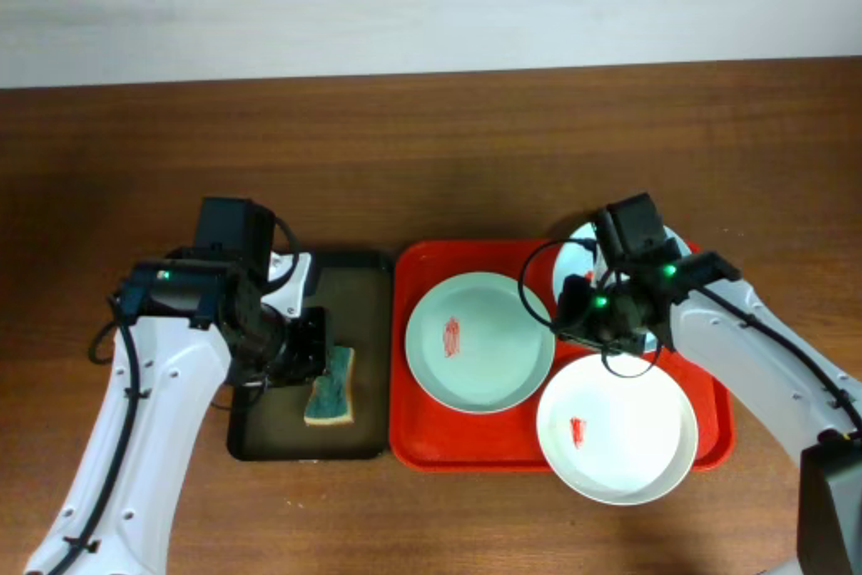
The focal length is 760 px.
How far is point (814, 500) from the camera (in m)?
0.455
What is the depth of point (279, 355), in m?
0.659
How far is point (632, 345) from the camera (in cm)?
80.6
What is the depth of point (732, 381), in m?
0.565
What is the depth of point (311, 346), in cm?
68.5
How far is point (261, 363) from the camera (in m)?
0.647
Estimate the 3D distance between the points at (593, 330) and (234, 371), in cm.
35.3
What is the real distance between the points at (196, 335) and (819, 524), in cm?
40.6
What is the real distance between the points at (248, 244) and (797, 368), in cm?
42.2
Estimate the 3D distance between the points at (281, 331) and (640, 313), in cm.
30.5
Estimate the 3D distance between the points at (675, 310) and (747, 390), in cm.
8.9
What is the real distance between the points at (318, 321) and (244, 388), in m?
0.095
